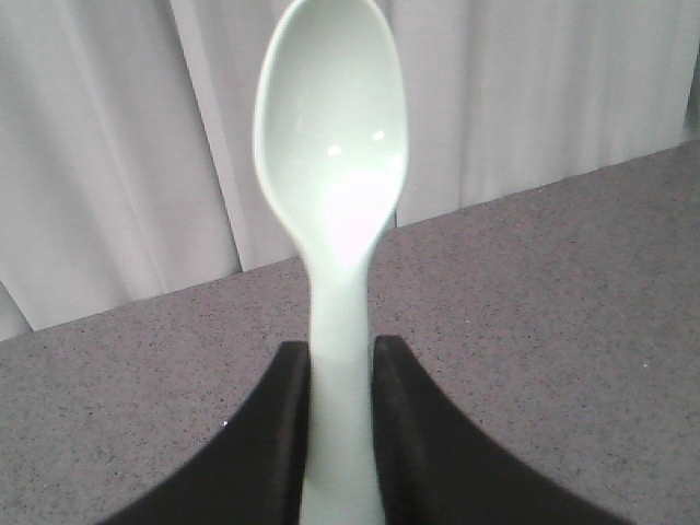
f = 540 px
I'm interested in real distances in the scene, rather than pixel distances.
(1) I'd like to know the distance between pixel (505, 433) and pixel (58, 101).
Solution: 22 inches
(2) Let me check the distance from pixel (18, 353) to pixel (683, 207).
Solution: 34 inches
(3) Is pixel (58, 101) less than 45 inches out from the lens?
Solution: yes
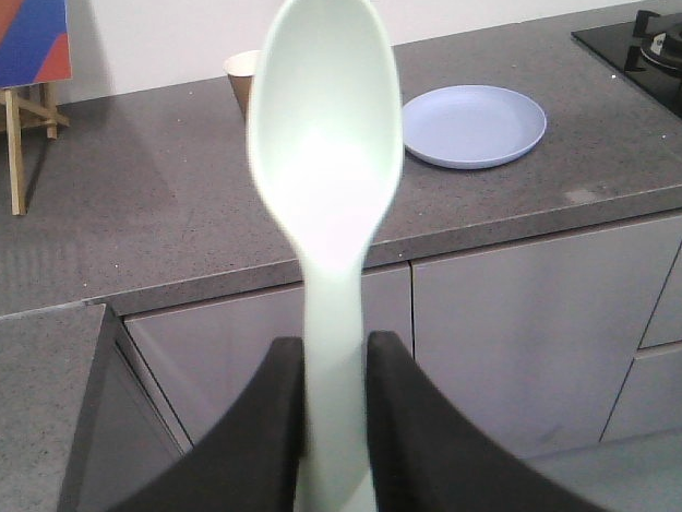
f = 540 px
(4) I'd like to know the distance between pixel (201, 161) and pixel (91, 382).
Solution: 16 inches
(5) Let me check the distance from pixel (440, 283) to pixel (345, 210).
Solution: 25 inches
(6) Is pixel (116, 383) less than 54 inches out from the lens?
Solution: yes
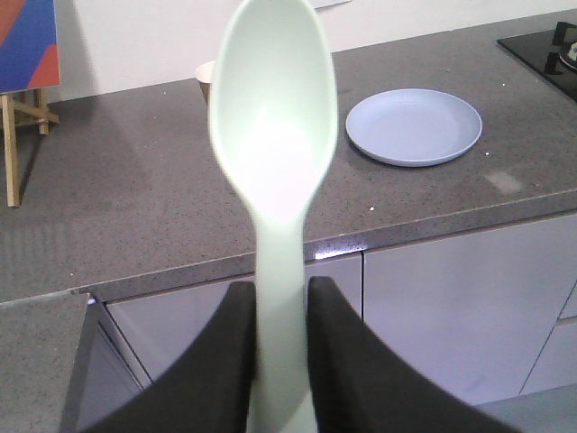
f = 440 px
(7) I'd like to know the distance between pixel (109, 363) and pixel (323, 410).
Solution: 28 inches
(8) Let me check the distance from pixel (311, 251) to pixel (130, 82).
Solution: 25 inches
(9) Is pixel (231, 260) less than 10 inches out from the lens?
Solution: no
